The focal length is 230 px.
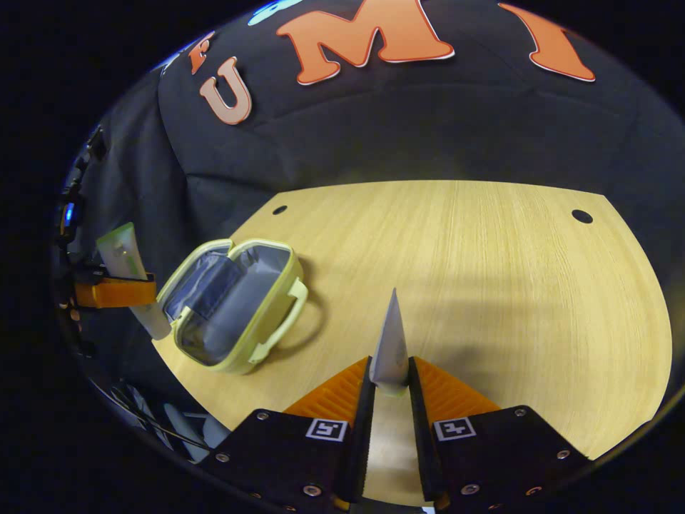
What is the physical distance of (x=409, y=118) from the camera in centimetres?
43.3

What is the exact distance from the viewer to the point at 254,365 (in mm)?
325

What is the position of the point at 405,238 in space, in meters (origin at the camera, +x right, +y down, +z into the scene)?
(0.127, -0.042, 0.453)

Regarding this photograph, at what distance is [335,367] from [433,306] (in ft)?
0.587

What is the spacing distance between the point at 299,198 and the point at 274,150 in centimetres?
21.9

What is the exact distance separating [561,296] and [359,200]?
55.9 centimetres

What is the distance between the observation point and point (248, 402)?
0.291 meters

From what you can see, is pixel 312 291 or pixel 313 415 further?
pixel 312 291

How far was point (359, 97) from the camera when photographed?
1.388ft

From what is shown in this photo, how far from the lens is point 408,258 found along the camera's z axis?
0.410 metres

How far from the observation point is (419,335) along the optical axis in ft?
0.956

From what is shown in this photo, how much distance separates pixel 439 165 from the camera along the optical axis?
524 millimetres

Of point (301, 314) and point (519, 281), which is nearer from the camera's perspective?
point (519, 281)

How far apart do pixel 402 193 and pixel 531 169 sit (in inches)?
14.40

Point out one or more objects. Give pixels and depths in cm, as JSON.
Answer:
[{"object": "green cap", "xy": [392, 390], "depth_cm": 11.3}]

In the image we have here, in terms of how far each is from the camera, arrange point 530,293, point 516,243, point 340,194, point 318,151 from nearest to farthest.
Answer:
point 530,293 → point 516,243 → point 318,151 → point 340,194

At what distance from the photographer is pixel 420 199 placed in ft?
1.774

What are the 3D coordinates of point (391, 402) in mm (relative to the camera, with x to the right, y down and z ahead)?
(51, 208, 231)
